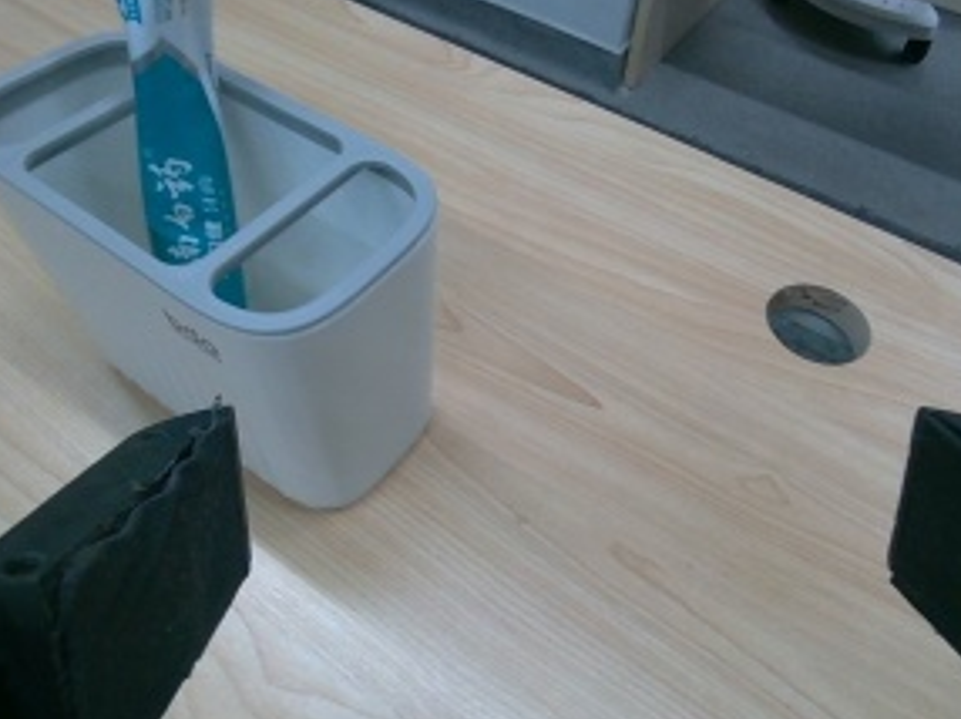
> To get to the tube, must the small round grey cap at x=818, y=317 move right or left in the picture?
left
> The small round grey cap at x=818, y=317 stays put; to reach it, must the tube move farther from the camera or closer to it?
farther
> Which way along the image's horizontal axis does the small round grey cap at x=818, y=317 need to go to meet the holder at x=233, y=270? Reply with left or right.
left
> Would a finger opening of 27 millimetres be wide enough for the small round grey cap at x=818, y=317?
No
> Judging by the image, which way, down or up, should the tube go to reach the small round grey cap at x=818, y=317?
down
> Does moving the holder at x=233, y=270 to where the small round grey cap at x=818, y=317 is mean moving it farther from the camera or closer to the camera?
farther
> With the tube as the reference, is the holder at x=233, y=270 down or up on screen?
down
